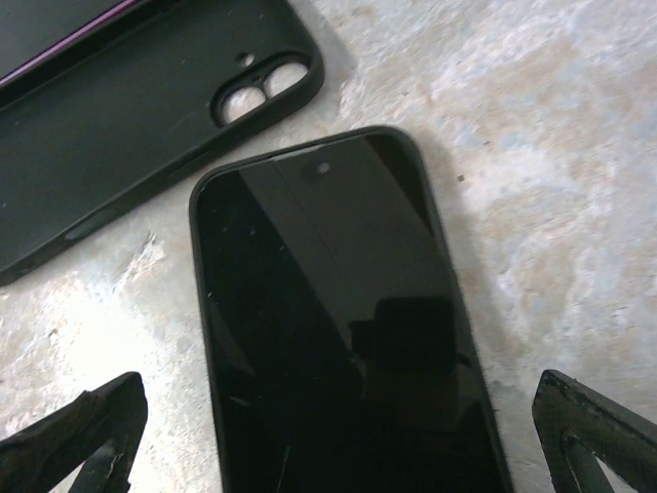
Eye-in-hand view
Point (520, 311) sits 11.5 cm from the camera.
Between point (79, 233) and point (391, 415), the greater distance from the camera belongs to point (79, 233).
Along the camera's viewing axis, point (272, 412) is 11.0 cm out.
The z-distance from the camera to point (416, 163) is 11.7 cm.
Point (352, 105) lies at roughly 13.9 cm from the camera.
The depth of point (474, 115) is 13.1 cm.
